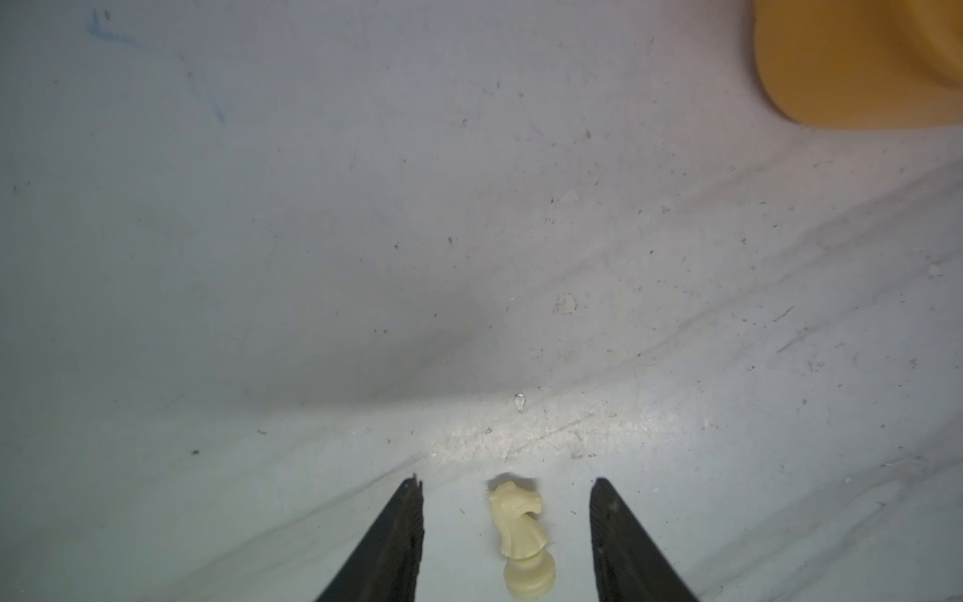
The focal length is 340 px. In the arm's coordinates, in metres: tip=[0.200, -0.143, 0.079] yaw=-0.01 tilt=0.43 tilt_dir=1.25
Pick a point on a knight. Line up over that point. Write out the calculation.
Knight: pixel (521, 537)
Going straight down, the gripper lands at: (475, 405)
Error right in the picture ≈ 0.020 m
Error up in the picture ≈ -0.055 m
Picture right, in the arm's axes = (cos(yaw), sin(yaw)) = (cos(-0.01), sin(-0.01)) = (1.000, -0.010)
Picture up, in the arm's axes = (-sin(yaw), cos(yaw)) = (0.010, 1.000)
Move = error right × picture right + error up × picture up = 0.020 × (1.000, -0.010) + (-0.055) × (0.010, 1.000) = (0.019, -0.055) m
Goal = tip + move = (0.200, -0.143) + (0.019, -0.055) = (0.219, -0.198) m
Length of the move = √(0.019² + (-0.055)²) = 0.058 m
Already lined up (within 0.02 m)? 0.058 ≥ 0.02, so no
